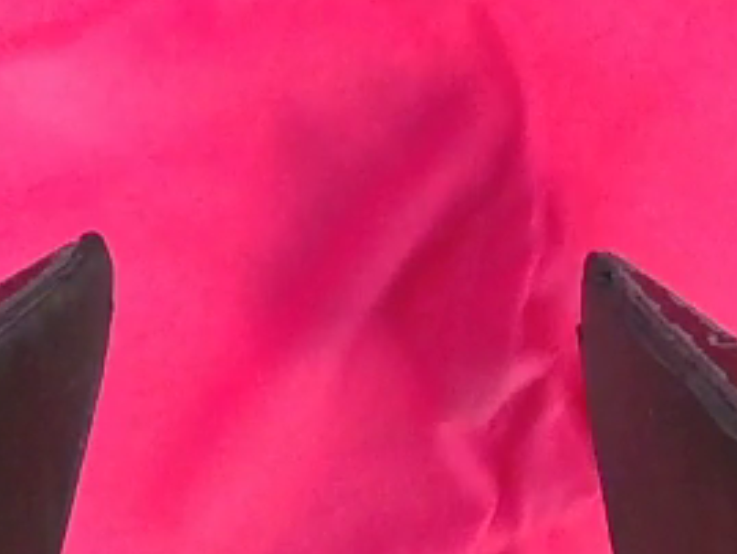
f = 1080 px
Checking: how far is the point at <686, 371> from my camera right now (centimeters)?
10.2
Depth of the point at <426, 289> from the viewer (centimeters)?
23.8
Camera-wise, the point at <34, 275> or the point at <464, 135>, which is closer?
point at <34, 275>
